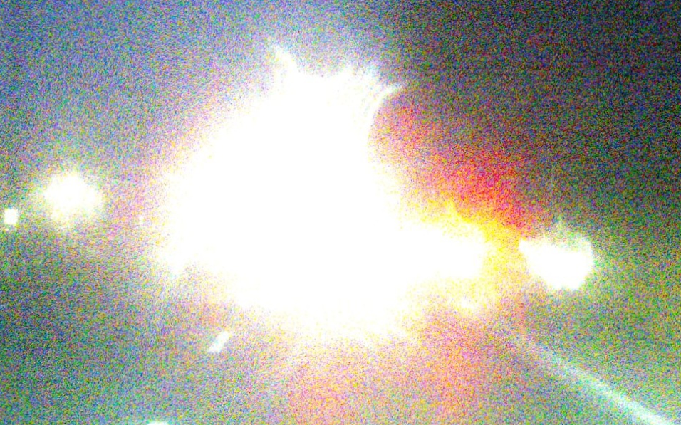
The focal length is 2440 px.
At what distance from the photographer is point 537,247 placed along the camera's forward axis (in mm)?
35191

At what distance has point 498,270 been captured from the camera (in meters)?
30.0

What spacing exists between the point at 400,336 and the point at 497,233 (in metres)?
1.74

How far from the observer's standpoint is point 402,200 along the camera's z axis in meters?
29.9

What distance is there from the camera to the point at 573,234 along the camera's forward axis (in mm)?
35025

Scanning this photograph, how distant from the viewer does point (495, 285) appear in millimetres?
30045

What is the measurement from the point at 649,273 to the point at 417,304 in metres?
9.15

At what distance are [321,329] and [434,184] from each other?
2.25m

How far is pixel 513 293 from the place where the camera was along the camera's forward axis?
97.9 ft

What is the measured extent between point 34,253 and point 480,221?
34809mm

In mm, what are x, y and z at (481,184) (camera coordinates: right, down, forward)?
(1732, -337, 29842)

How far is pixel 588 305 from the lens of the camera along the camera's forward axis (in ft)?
115

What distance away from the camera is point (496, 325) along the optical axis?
1175 inches

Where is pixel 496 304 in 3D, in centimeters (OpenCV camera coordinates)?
(192, 112, 2995)

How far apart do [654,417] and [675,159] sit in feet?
105

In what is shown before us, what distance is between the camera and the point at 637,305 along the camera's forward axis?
34.6m

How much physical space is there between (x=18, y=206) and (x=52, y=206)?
2.90 feet

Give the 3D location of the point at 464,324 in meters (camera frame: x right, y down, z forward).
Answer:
(1.53, 1.38, 29.95)
